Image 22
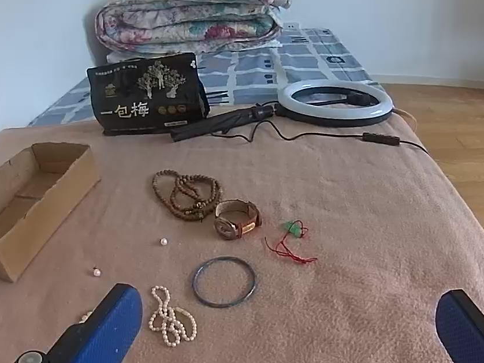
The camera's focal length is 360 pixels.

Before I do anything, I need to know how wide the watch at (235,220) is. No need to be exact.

Just about 2 in.

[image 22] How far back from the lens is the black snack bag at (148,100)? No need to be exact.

It's 25 in away.

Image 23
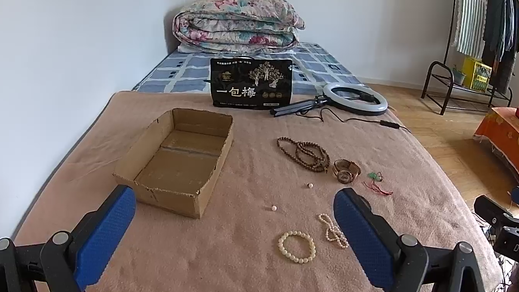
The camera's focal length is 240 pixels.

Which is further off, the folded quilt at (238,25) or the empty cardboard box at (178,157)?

The folded quilt, by depth.

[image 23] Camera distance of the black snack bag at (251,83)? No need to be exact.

27 in.

